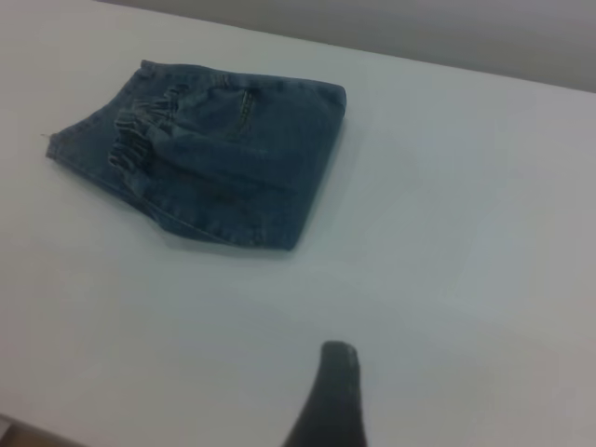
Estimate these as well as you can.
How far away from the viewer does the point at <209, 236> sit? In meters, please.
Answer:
0.538 meters
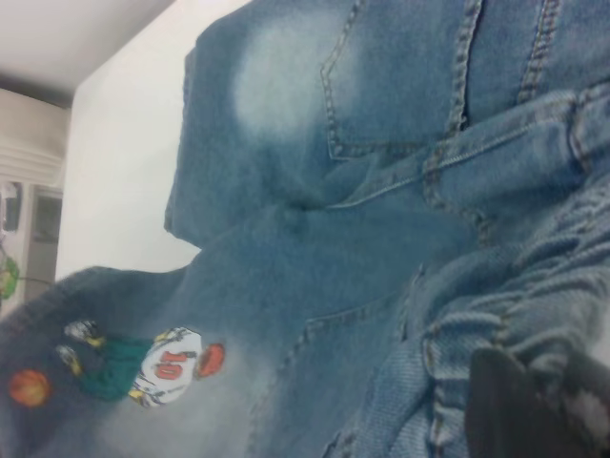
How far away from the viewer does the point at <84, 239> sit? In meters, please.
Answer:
0.844 meters
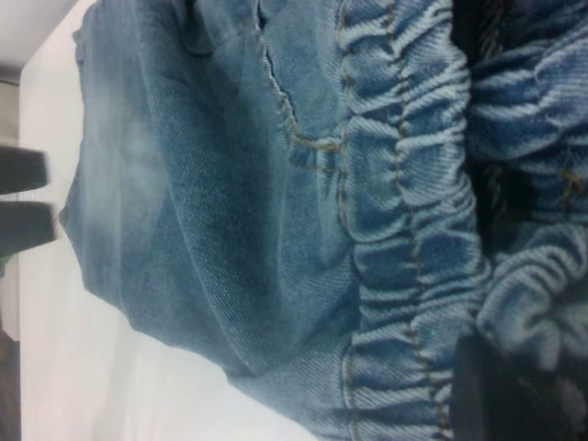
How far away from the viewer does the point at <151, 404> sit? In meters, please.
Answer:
0.409 meters
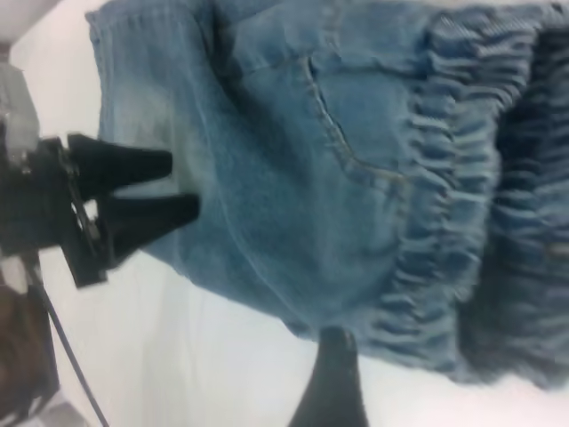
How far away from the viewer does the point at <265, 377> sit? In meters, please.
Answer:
0.417 meters
